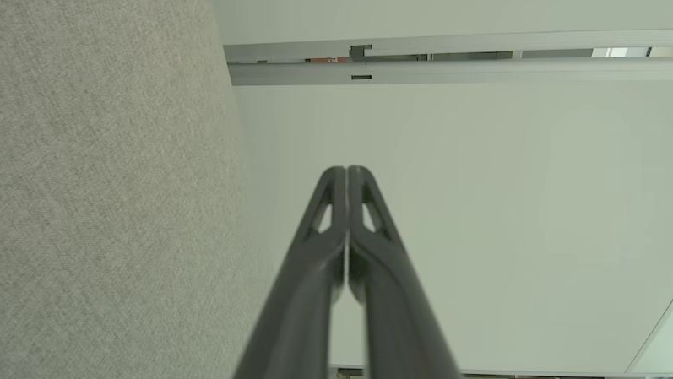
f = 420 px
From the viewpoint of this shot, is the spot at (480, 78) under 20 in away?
no
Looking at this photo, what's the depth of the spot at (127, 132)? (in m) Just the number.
0.223
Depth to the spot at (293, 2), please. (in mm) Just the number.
617
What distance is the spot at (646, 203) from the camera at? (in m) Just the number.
0.805
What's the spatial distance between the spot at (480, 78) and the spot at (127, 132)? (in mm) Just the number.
604
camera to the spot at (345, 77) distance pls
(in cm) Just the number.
69.3
